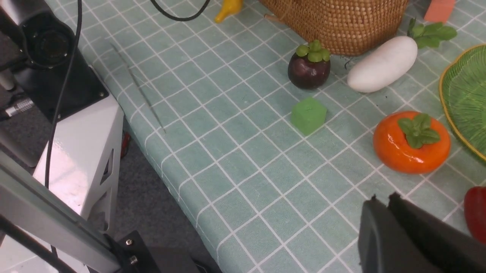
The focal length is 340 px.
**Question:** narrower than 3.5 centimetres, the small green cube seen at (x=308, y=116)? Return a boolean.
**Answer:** false

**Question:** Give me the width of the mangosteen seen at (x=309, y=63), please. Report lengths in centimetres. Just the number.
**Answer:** 6.1

